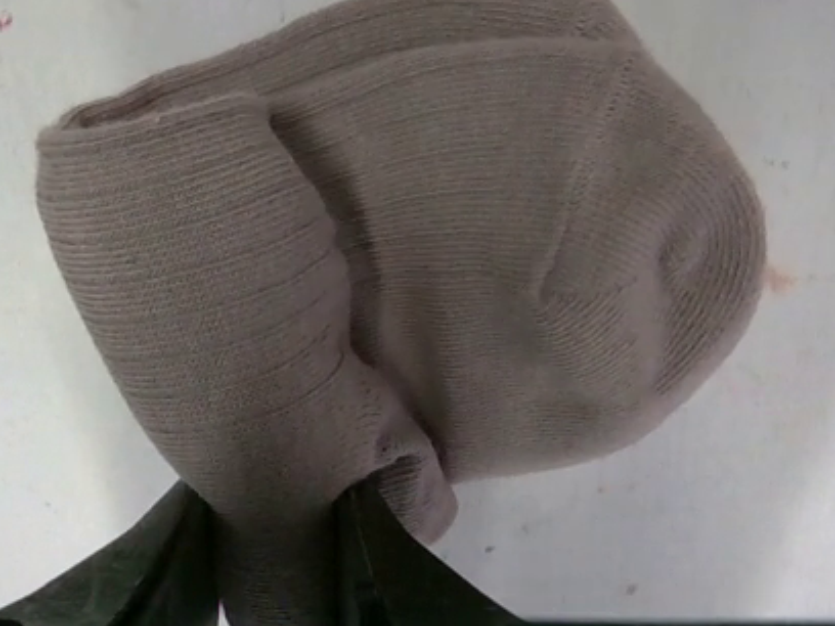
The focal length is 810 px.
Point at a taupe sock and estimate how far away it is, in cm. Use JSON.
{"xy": [424, 240], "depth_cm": 12.2}
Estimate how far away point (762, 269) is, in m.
0.12
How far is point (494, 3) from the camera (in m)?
0.11
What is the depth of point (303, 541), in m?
0.13
